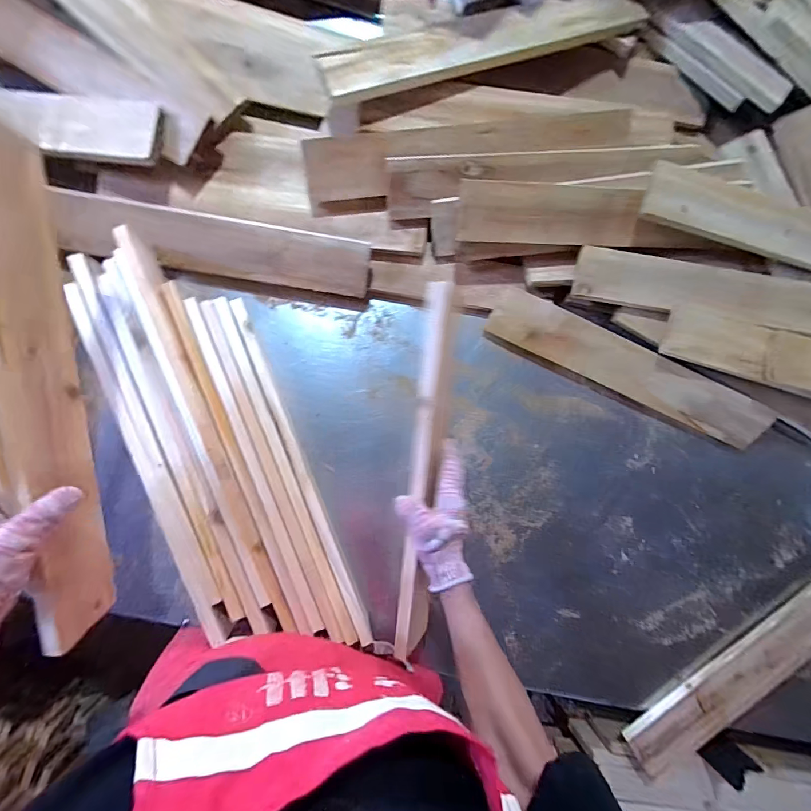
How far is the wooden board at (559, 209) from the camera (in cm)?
57.1
